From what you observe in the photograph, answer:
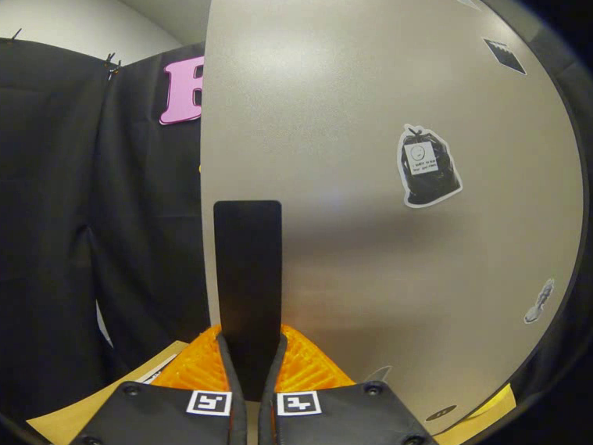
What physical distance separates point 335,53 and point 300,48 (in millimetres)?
23

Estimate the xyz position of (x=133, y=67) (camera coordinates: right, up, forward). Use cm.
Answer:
(-51.5, 60.0, 54.3)

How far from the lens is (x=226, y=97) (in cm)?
13.7

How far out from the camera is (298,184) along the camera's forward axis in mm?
136

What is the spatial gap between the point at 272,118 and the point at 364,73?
6.9 centimetres

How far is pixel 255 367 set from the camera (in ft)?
0.37

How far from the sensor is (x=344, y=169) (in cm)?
13.3

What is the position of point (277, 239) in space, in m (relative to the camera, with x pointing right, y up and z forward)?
(-0.008, -0.008, 0.108)

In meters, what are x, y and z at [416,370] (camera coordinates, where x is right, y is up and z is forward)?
(0.101, -0.129, 0.145)

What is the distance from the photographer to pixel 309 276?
0.467 feet

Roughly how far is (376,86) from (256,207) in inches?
4.40

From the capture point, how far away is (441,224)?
13.4 centimetres

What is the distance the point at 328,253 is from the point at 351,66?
130mm

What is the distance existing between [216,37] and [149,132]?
1.905ft

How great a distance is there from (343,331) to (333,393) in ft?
0.26

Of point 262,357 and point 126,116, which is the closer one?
point 262,357

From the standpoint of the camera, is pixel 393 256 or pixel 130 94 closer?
pixel 393 256

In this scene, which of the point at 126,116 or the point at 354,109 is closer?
the point at 354,109

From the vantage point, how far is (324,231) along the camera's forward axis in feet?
0.45

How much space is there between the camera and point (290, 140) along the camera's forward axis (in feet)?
0.44

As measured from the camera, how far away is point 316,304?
0.474 ft
